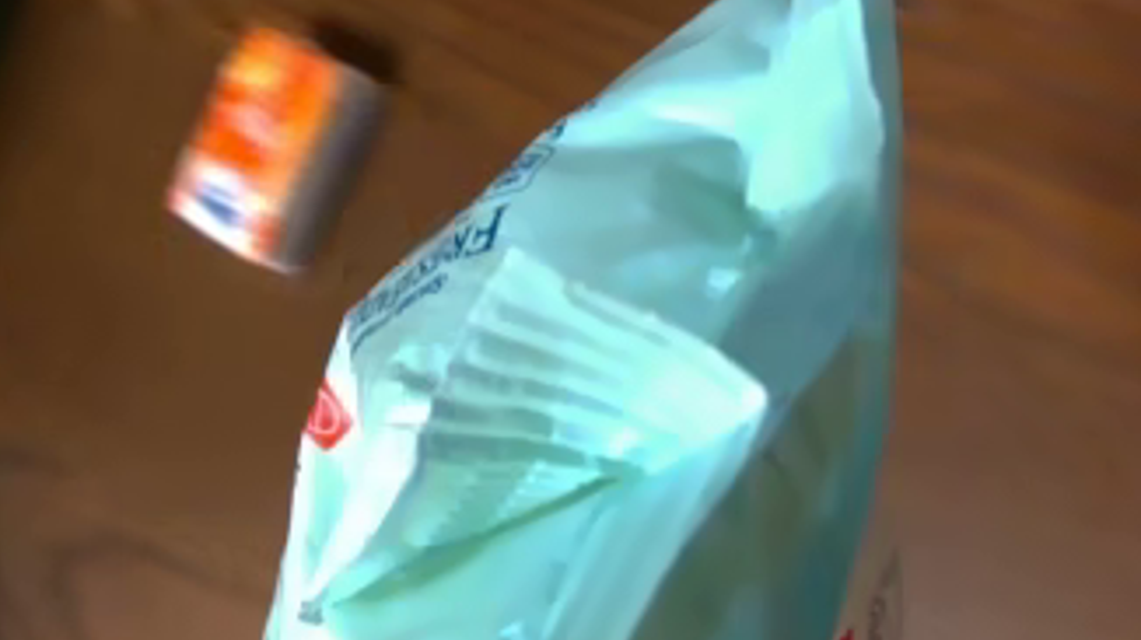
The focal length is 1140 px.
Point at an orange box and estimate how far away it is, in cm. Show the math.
Pixel: (288, 117)
Edges: (228, 247), (317, 49)
Apparent size = sqrt((317 - 228)^2 + (247 - 49)^2) = 217 px
True size: about 7.3 cm
Depth = focal length * true size / apparent size = 1140 * 7.3 / 217 = 38.4 cm
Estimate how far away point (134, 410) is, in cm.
45.4
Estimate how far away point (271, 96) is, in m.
0.390
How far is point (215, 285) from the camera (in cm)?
43.6
